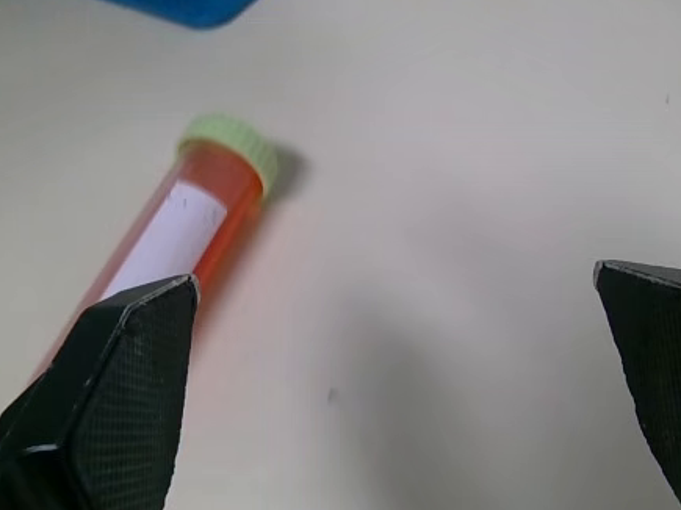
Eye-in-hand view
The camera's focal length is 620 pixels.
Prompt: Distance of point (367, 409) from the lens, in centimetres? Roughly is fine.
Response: around 17 centimetres

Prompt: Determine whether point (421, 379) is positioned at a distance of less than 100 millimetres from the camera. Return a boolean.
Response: false

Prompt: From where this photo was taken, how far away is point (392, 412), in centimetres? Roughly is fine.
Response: around 16 centimetres

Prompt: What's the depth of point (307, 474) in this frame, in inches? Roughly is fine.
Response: around 6 inches

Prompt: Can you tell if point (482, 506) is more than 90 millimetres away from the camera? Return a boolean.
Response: true

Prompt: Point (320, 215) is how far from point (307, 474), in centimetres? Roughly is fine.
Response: around 9 centimetres

